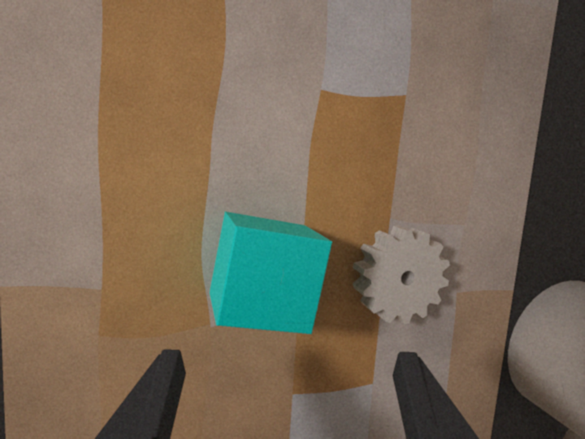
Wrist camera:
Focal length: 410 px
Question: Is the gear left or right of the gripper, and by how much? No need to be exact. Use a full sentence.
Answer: The side-to-side move that centers the gripper on the gear is 0.04 meters right.

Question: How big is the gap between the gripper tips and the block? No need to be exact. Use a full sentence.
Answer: The block sits 0.03 meters from the gripper's fingertips.

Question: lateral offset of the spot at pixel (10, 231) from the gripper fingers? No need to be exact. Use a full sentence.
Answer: The lateral offset of the spot at pixel (10, 231) from the gripper fingertips is 0.10 meters left.

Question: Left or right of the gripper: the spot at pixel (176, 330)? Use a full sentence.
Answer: Aligning the TCP with the spot at pixel (176, 330) requires a shift to the left.

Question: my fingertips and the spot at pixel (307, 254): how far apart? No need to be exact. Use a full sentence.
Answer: The Euclidean distance from the gripper fingertips to the spot at pixel (307, 254) is 0.04 meters.

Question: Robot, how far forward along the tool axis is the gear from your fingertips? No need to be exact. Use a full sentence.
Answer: Measured along the approach axis, the fingertips are short of the gear by 0.06 meters.

